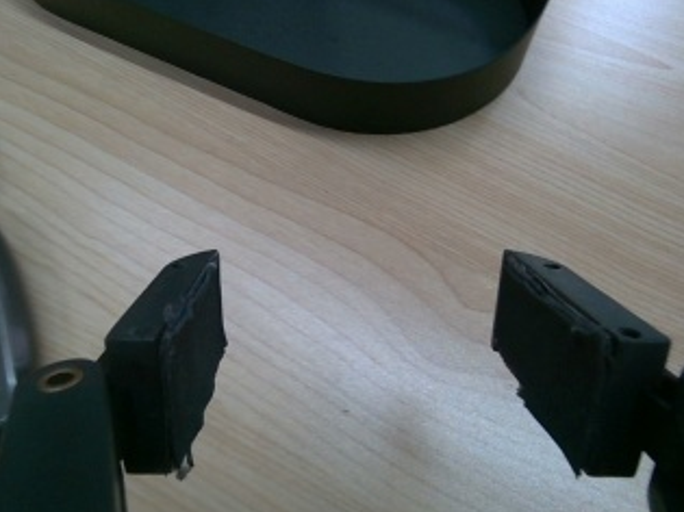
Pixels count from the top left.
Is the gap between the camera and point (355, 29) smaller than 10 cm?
no
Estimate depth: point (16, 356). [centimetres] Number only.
14.8
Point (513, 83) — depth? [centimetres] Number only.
22.0
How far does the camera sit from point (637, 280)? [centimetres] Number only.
17.8
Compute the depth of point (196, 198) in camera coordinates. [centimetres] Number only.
18.9
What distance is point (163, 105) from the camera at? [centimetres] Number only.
21.1
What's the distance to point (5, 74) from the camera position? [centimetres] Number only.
21.8
